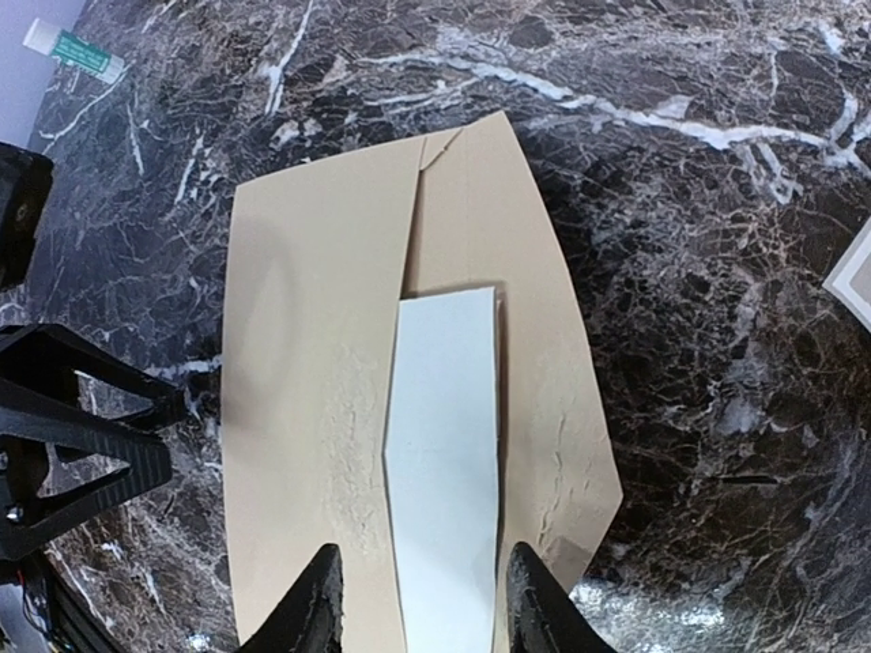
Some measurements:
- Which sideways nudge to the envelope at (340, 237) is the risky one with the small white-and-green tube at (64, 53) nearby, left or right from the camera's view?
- Left.
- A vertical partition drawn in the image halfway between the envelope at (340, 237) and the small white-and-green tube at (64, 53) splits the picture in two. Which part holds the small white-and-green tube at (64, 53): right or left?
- Left.
